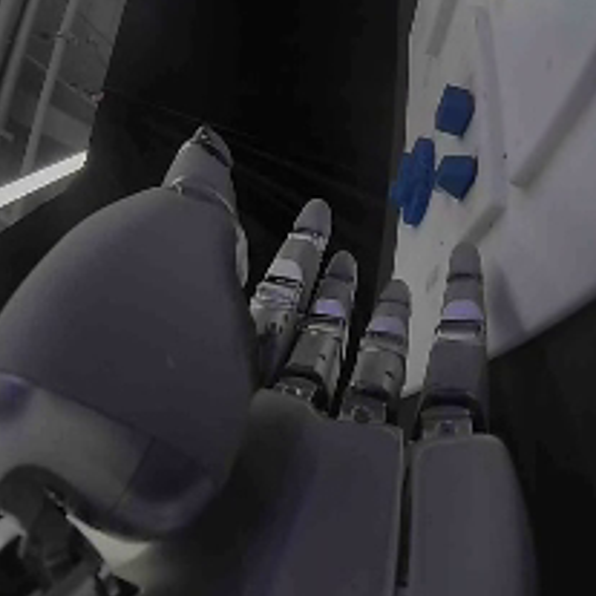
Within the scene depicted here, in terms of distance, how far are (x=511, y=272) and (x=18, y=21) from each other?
2.439m

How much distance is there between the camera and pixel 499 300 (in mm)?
165

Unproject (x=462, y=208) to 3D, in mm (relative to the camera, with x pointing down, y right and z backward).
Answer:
(-33, 89, -203)

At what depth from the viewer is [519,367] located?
0.148 metres

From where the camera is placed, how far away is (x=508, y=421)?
0.484ft

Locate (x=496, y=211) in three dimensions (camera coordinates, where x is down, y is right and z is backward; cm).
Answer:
(-2.7, 9.4, -17.4)

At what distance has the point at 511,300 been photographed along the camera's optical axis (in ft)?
0.509

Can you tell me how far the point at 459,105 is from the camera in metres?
0.201

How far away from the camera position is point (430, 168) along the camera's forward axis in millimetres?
289

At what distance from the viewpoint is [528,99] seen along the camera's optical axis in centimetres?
13.9

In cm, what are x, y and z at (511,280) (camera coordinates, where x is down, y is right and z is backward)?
(-0.1, 8.9, -15.7)

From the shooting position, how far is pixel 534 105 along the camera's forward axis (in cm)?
13.4

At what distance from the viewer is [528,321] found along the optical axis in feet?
0.457
